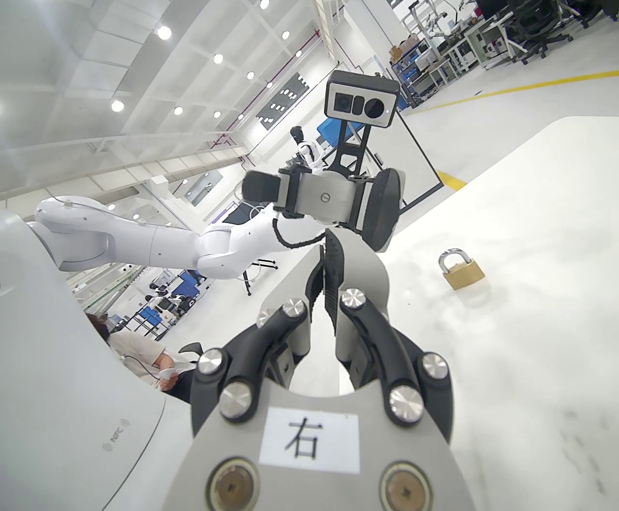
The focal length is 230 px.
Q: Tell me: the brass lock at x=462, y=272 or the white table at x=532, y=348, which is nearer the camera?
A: The white table is the nearer one.
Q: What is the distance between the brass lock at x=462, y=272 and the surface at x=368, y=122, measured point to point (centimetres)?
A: Best guess: 23.2 centimetres.
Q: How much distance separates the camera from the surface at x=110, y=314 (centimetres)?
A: 451.4 centimetres, roughly.
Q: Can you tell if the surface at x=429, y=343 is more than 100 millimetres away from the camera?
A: yes
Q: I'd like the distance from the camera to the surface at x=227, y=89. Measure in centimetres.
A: Close to 527.9 centimetres.
